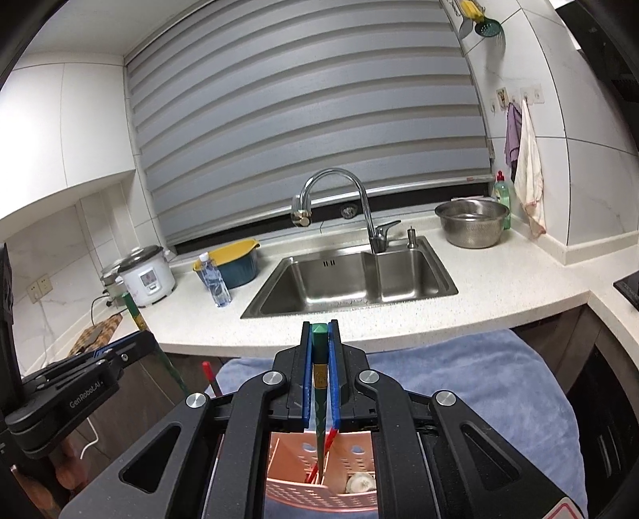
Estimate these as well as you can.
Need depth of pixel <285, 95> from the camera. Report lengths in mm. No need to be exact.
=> 823 mm
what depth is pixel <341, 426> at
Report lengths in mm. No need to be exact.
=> 68 mm
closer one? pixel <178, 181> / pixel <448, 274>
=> pixel <448, 274>
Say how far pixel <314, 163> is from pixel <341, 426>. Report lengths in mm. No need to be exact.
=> 990 mm
